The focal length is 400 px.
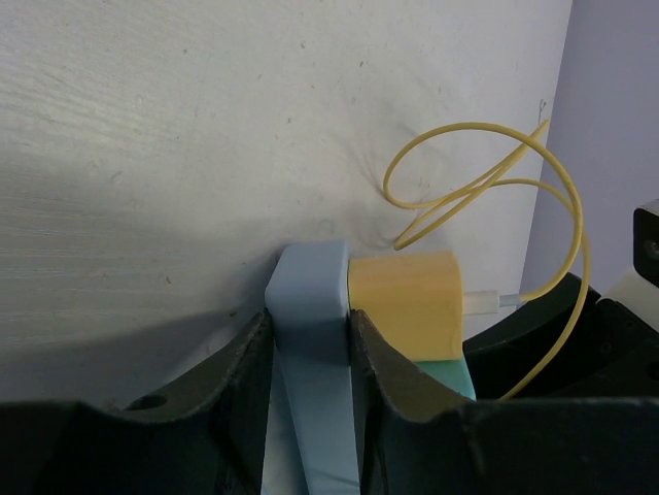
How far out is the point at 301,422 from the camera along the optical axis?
164 millimetres

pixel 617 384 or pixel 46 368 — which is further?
pixel 617 384

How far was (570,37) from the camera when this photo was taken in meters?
0.682

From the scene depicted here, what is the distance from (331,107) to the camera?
18.1 centimetres

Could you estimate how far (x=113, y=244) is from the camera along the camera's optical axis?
0.113 metres

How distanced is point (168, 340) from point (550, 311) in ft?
0.591

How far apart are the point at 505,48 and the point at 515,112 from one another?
0.291ft

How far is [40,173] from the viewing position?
9.6 cm

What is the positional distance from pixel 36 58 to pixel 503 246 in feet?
1.645

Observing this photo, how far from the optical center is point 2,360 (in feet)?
0.314

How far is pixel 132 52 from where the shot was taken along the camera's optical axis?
0.354 ft

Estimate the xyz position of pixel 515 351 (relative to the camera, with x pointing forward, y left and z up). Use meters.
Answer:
(0.205, -0.092, -0.051)

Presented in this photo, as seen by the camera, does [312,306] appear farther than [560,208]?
No

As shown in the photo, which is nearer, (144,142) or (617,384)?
(144,142)

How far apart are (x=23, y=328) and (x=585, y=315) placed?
0.231 m

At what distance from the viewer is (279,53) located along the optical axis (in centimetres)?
15.1

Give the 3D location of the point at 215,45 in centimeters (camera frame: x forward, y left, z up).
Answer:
(12.8, 3.9, 6.6)

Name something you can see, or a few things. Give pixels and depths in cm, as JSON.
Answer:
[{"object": "strip", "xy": [307, 299], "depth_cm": 13.7}, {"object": "yellow charger", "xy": [407, 309], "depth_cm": 15.0}]
